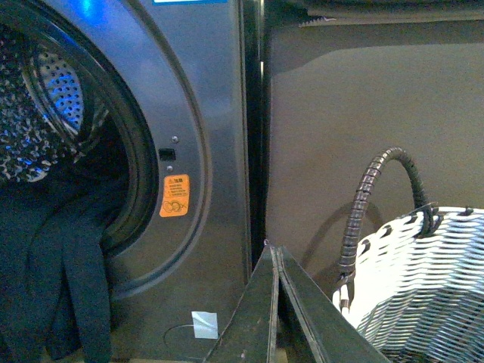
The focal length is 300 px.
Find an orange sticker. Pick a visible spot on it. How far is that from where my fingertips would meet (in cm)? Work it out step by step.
Where the fingertips would meet: at (265, 252), depth ~ 10.0 cm
Orange sticker: at (175, 195), depth ~ 37.3 cm
Ahead = object depth - fingertip depth = 37.3 - 10.0 = 27.3 cm
Right of the fingertips ~ -9.1 cm
Down from the fingertips ~ -1.0 cm
Straight-line distance = sqrt(ahead**2 + right**2 + down**2) = sqrt(27.3**2 + (-9.1)**2 + (-1.0)**2) = 28.8 cm
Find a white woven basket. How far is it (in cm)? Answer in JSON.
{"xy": [423, 280], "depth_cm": 36.0}
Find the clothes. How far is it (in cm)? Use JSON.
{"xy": [69, 273], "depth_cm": 43.2}
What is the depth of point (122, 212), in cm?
40.6
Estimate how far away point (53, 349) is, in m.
0.47
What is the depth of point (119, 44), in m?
0.28
